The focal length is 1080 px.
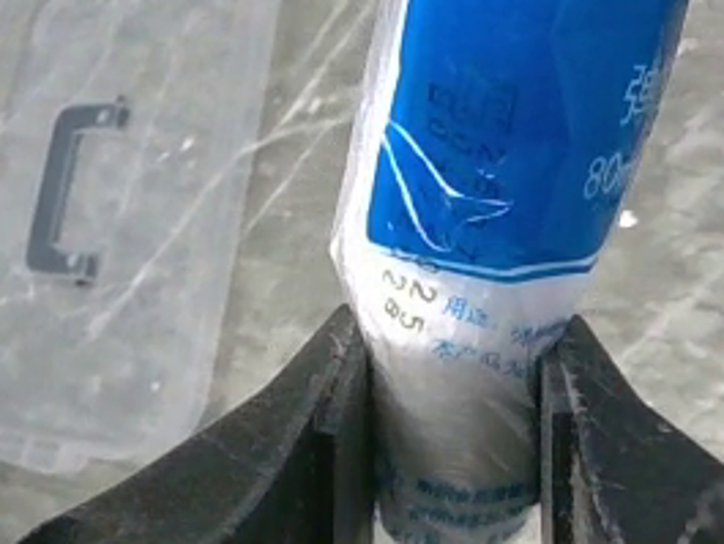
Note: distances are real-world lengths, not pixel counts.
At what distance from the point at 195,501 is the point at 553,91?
5.2 centimetres

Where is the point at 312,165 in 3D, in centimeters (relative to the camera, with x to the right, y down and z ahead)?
(-1.9, -4.2, 42.8)

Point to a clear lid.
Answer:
(107,198)

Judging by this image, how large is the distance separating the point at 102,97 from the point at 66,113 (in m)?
0.02

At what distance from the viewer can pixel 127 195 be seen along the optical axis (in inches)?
19.14

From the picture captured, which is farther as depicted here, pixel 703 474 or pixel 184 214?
pixel 184 214

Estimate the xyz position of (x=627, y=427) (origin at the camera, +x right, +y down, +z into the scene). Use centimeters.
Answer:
(2.4, 1.4, 9.7)

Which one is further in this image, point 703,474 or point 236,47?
point 236,47

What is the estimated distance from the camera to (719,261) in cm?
32.4

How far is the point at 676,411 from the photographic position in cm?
32.4

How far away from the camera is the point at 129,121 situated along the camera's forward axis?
495 millimetres

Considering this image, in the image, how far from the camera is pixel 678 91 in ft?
1.12

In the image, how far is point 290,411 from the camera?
0.348 feet

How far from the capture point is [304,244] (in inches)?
16.66

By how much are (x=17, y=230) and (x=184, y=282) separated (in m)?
0.11

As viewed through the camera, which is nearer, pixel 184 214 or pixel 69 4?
pixel 184 214

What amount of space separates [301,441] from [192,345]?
1.160ft

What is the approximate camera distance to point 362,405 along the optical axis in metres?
0.12
